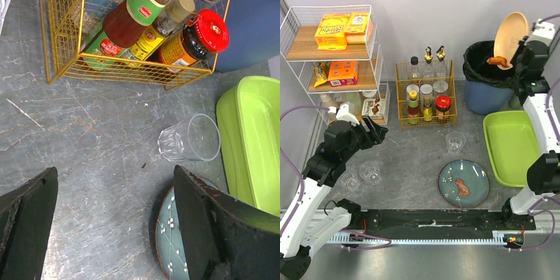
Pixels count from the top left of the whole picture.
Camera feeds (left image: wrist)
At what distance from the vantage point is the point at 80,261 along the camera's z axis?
386 mm

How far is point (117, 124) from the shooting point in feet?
1.540

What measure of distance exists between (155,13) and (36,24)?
0.217 meters

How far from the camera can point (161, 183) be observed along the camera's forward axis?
50.4 cm

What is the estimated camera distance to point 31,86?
38.8 cm

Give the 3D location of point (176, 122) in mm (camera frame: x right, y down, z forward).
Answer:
(74, -37, 556)

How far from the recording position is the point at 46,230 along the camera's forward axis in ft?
0.400

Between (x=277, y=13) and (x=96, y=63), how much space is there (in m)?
0.320

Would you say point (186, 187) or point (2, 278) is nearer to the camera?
point (2, 278)

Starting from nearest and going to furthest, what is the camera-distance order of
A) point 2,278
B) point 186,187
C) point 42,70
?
point 2,278 → point 186,187 → point 42,70

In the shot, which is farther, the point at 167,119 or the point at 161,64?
the point at 167,119

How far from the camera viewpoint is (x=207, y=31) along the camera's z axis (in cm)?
37.7

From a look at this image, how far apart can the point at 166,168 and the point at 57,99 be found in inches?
9.63

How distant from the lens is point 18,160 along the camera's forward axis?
1.179ft

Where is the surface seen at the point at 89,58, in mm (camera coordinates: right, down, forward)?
(-73, -117, 373)

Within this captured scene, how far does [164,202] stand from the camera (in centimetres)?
46.6

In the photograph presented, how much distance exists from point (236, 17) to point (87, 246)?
0.482m
